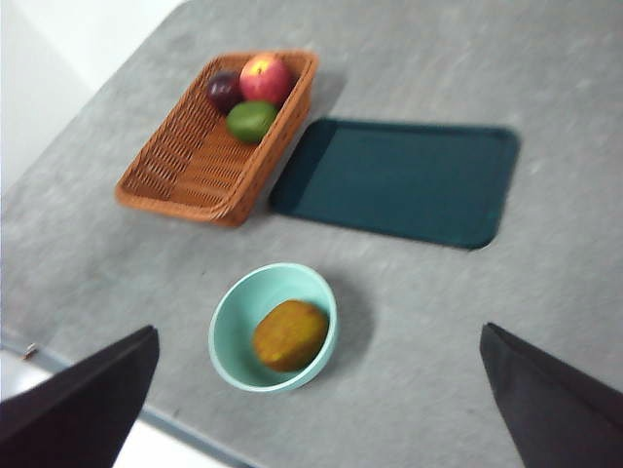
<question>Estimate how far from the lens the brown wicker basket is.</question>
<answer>62.5 centimetres</answer>
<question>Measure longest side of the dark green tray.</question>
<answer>26.7 centimetres</answer>
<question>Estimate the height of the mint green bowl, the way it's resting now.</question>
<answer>5.8 centimetres</answer>
